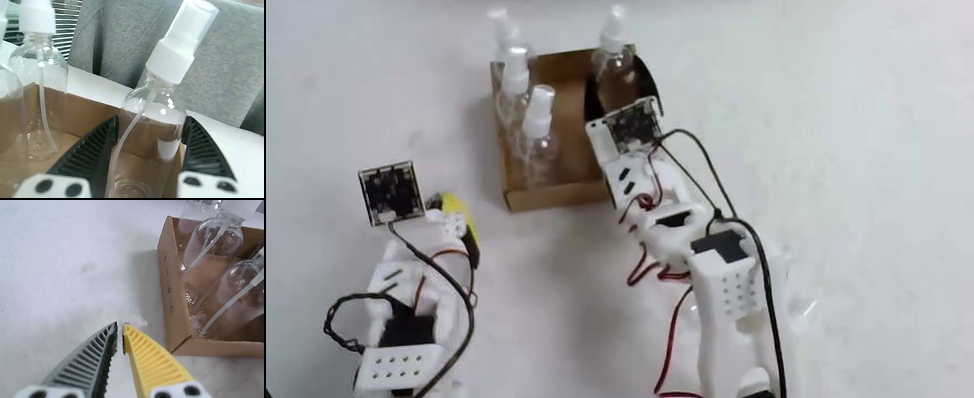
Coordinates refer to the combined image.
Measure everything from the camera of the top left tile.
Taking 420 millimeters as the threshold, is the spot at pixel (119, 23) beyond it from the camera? No
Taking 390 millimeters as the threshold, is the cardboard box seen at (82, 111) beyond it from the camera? No
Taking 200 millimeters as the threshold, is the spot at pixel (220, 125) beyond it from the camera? Yes
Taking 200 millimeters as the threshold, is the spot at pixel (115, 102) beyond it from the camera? Yes
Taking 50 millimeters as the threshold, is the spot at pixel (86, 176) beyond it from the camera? Yes
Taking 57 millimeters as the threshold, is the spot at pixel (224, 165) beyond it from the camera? Yes
